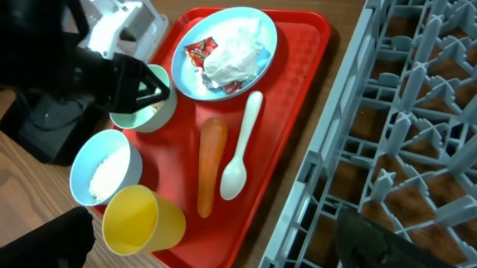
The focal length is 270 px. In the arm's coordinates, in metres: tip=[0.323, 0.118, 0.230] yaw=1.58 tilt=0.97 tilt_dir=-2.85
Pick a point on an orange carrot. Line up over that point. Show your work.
Orange carrot: at (214, 130)
Where the gripper would land: (283, 245)
Offset right in the image ≈ -0.085 m
Offset up in the image ≈ 0.145 m
Image right, in the arm's axes = (cos(yaw), sin(yaw)) = (cos(1.58), sin(1.58)) = (-0.009, 1.000)
Image up, in the arm's axes = (-sin(yaw), cos(yaw)) = (-1.000, -0.009)
Move = offset right × image right + offset up × image up = -0.085 × (-0.009, 1.000) + 0.145 × (-1.000, -0.009) = (-0.144, -0.086) m
Goal = tip + move = (0.323, 0.118) + (-0.144, -0.086) = (0.179, 0.032) m
Length of the move = √((-0.144)² + (-0.086)²) = 0.168 m
Lined up already (within 0.02 m)? 0.168 ≥ 0.02, so no
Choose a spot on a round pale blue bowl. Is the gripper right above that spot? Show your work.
Round pale blue bowl: at (187, 78)
Where the gripper would land: (283, 245)
Offset right in the image ≈ -0.147 m
Offset up in the image ≈ 0.267 m
Image right, in the arm's axes = (cos(yaw), sin(yaw)) = (cos(1.58), sin(1.58)) = (-0.009, 1.000)
Image up, in the arm's axes = (-sin(yaw), cos(yaw)) = (-1.000, -0.009)
Move = offset right × image right + offset up × image up = -0.147 × (-0.009, 1.000) + 0.267 × (-1.000, -0.009) = (-0.266, -0.149) m
Goal = tip + move = (0.323, 0.118) + (-0.266, -0.149) = (0.057, -0.031) m
Length of the move = √((-0.266)² + (-0.149)²) = 0.305 m
Lined up (within 0.02 m)? 0.305 ≥ 0.02, so no
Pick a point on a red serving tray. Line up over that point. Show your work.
Red serving tray: at (205, 252)
Where the gripper would land: (283, 245)
Offset right in the image ≈ -0.110 m
Offset up in the image ≈ -0.002 m
Image right, in the arm's axes = (cos(yaw), sin(yaw)) = (cos(1.58), sin(1.58)) = (-0.009, 1.000)
Image up, in the arm's axes = (-sin(yaw), cos(yaw)) = (-1.000, -0.009)
Move = offset right × image right + offset up × image up = -0.110 × (-0.009, 1.000) + (-0.002) × (-1.000, -0.009) = (0.003, -0.110) m
Goal = tip + move = (0.323, 0.118) + (0.003, -0.110) = (0.326, 0.008) m
Length of the move = √(0.003² + (-0.110)²) = 0.110 m
Lined up already (within 0.02 m)? 0.110 ≥ 0.02, so no
